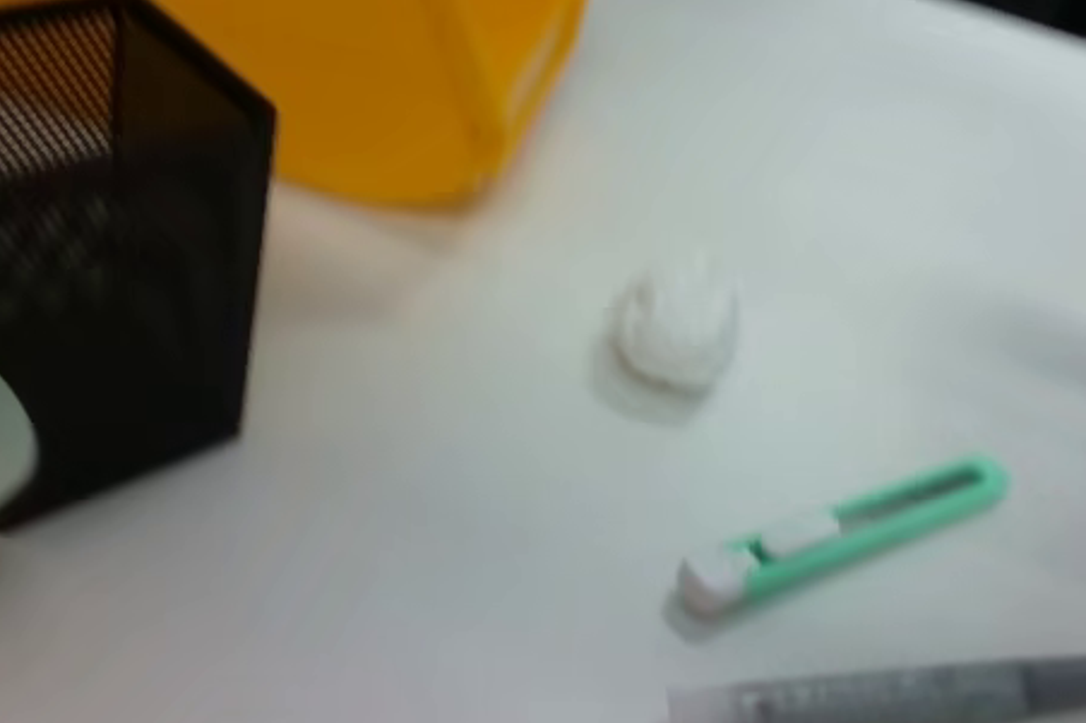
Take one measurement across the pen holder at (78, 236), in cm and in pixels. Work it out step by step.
Actual span ≈ 12.7 cm
Edges: (46, 0), (121, 485)
Span in the image = √((121 − 46)² + (485 − 0)²) = 491 px
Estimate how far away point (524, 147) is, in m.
0.575
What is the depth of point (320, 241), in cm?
49.9
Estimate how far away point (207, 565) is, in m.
0.379
